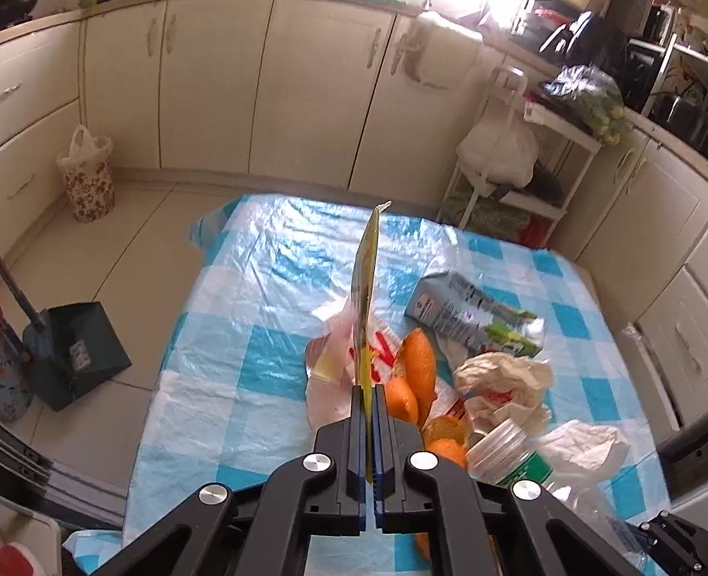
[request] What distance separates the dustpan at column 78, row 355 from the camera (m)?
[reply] Depth: 0.568 meters.
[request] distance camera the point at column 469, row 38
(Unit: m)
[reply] Close to 0.673 meters.
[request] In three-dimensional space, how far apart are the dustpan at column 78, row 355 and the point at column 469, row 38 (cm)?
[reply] I'd say 126.3 centimeters.
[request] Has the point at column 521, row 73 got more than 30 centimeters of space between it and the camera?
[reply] Yes.
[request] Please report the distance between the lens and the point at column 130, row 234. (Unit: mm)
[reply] Looks like 903 millimeters.
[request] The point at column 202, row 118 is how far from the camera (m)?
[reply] It's roughly 0.956 meters from the lens.
